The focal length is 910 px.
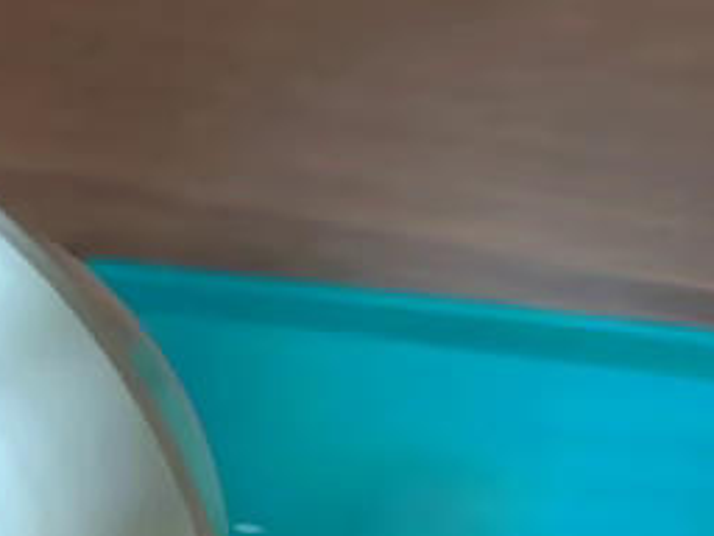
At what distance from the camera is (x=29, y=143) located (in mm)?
321

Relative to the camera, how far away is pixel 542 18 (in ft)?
1.132

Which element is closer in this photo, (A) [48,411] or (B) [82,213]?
(A) [48,411]

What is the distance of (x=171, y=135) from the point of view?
326 mm

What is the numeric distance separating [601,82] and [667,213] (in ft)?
0.172

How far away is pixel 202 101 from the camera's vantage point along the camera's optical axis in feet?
1.080

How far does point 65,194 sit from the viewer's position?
1.043 feet

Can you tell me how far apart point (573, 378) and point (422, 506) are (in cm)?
6.6

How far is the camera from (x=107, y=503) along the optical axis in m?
0.119

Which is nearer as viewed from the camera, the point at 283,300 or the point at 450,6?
the point at 283,300

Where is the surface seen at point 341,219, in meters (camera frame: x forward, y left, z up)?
(0.323, 0.006, 0.017)

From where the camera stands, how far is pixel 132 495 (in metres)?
0.118

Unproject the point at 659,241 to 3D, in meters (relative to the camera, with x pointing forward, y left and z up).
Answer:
(0.330, -0.103, 0.009)

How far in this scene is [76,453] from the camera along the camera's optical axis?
0.118m

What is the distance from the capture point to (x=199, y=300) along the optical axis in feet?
1.010

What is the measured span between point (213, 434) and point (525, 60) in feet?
0.572

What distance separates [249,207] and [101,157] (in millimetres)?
57

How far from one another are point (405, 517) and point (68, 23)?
0.708ft

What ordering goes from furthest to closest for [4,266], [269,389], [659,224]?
[659,224]
[269,389]
[4,266]

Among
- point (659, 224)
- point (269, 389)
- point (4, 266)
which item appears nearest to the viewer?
point (4, 266)

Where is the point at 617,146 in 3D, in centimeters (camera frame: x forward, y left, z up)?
(33.7, -9.0, 4.2)

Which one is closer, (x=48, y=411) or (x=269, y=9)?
(x=48, y=411)
